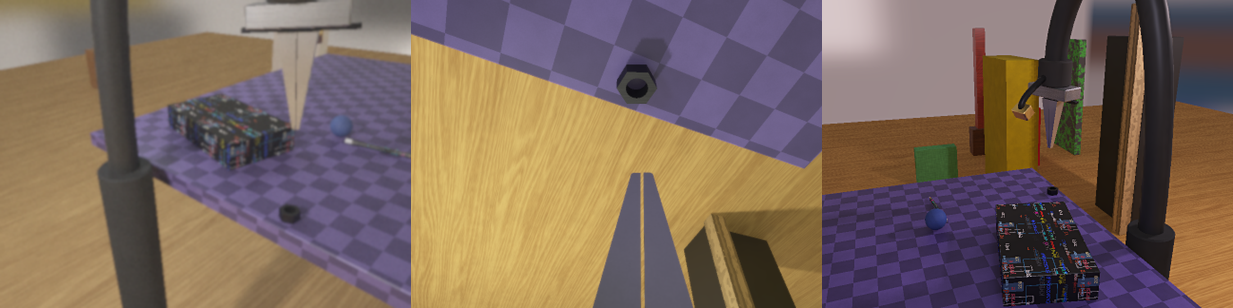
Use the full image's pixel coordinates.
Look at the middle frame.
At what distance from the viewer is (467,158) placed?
1213mm

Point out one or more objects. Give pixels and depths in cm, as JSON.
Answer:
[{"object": "nut", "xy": [635, 93], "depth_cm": 23.3}]

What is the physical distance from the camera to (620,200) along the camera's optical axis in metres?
1.368

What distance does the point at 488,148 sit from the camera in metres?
1.179

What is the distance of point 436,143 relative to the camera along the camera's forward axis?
1167 millimetres

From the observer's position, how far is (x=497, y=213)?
1.418 meters

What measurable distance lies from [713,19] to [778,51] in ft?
0.189

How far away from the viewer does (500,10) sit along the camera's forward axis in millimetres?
202

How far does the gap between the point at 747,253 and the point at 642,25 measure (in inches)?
58.51

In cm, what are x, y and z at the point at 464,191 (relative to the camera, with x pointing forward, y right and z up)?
(132.7, -61.7, -14.8)

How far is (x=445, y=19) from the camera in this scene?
0.206 meters

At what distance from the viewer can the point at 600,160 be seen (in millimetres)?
1217

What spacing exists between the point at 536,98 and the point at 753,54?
0.905 metres

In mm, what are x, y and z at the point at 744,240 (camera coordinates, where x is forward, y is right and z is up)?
(1500, 630, -422)

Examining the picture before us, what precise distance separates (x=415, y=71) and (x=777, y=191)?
1.432 m
